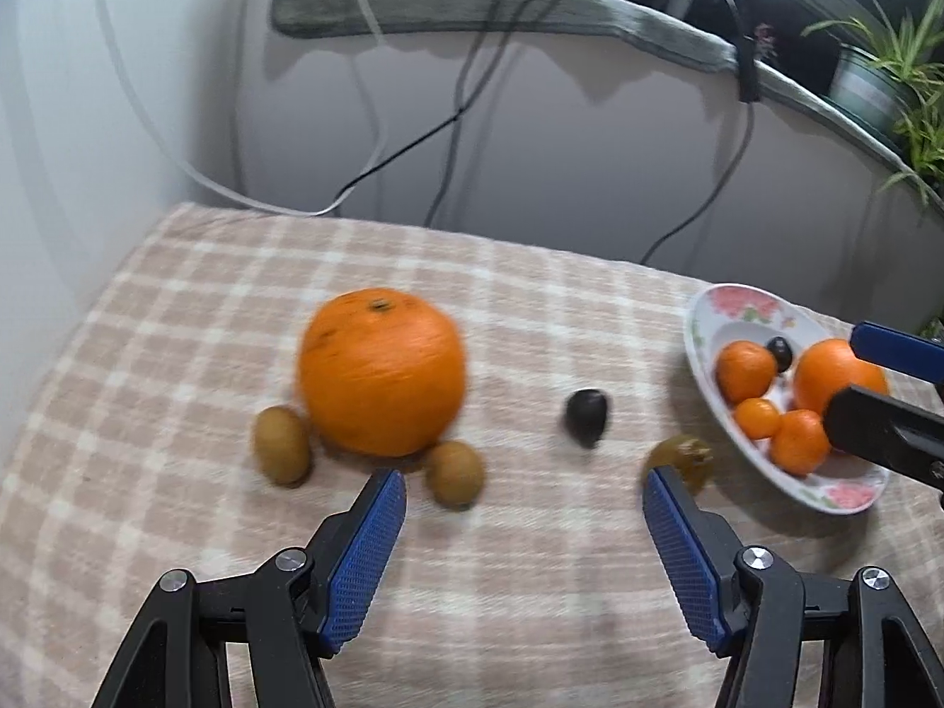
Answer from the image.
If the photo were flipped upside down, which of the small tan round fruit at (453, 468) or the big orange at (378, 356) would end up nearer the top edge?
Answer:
the small tan round fruit
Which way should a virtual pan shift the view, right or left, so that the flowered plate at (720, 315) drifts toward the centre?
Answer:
right
